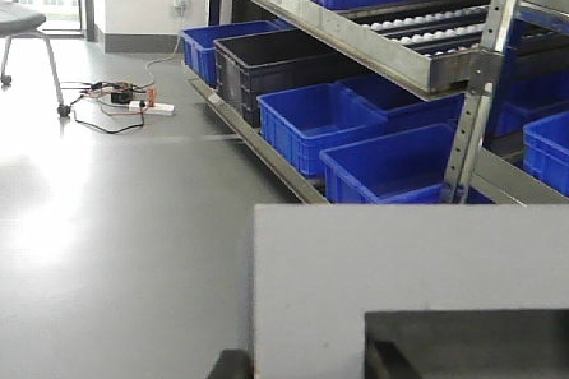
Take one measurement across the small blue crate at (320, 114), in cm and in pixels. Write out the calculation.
Actual size ≈ 36.0 cm
Endpoints: (274, 147), (351, 93)
Size in pixels = √((351 - 274)² + (147 - 93)²) = 94 px
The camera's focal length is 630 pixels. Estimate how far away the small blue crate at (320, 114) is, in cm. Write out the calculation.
Depth = focal length · actual size / size in pixels = 630 · 36.0 / 94 = 241.3 cm
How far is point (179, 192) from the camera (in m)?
2.380
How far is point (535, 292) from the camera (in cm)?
11.4
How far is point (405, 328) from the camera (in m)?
0.128
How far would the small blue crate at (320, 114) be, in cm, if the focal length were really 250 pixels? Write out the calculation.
Depth = focal length · actual size / size in pixels = 250 · 36.0 / 94 = 95.7 cm
